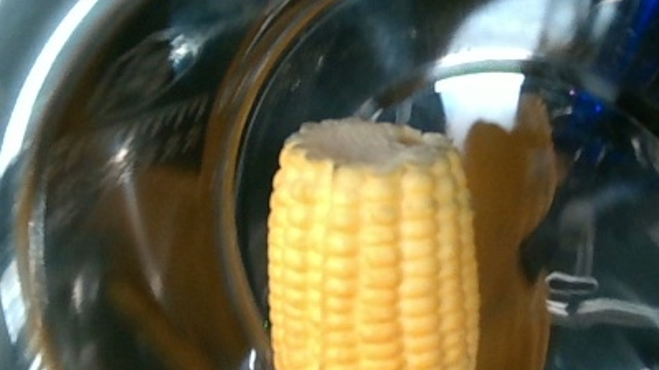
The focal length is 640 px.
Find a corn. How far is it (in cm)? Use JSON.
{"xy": [370, 284], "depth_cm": 12.0}
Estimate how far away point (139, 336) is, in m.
0.245
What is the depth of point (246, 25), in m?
0.213
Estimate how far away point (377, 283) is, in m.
0.120
